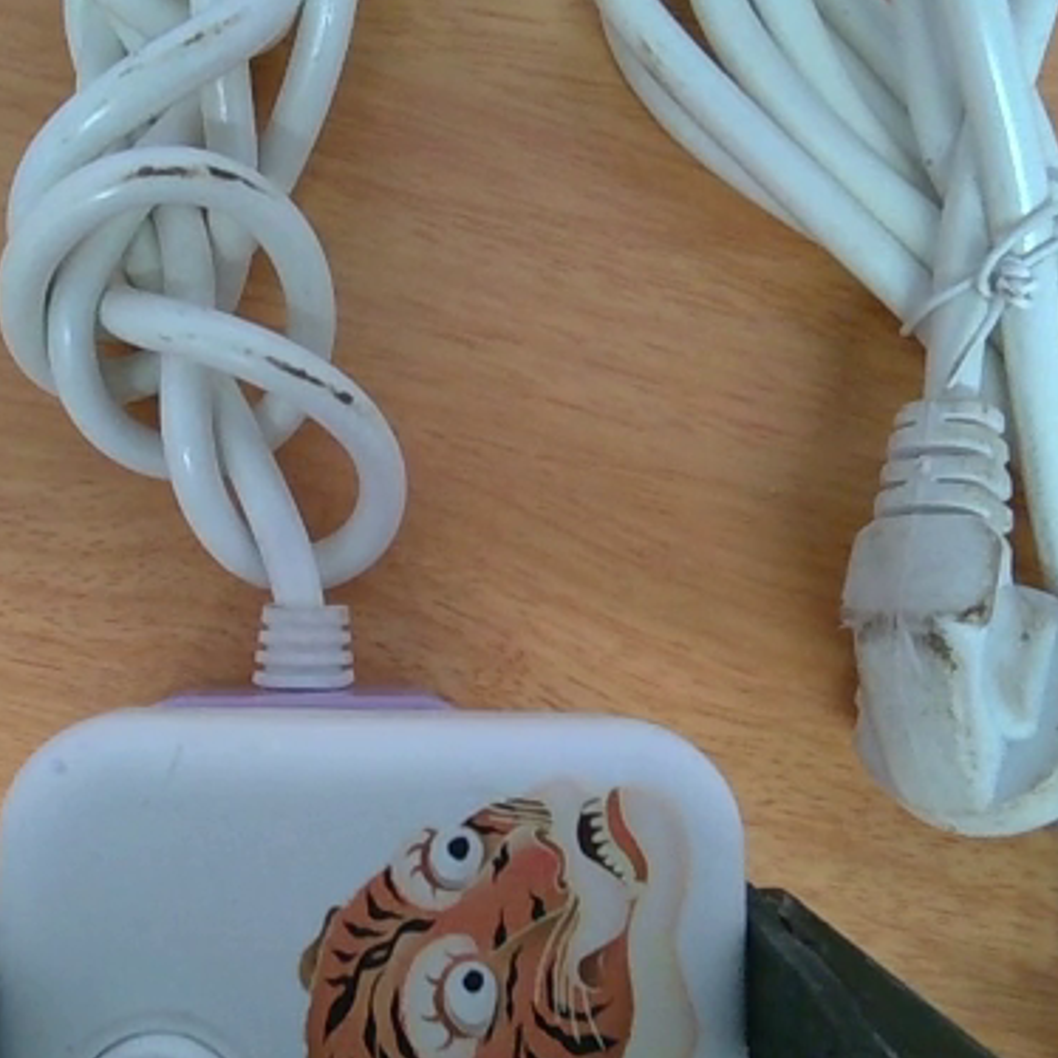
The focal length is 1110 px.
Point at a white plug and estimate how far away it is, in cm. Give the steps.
Location: (988, 677)
Opposite edges: (954, 394), (1002, 832)
Size in pixels = √((1002 − 954)² + (832 − 394)²) = 441 px
Physical size ≈ 5.8 cm
Depth = focal length × physical size ÷ size in pixels = 1110 × 5.8 ÷ 441 = 14.6 cm
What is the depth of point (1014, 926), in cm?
16.6
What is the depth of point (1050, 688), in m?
0.140
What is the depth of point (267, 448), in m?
0.153
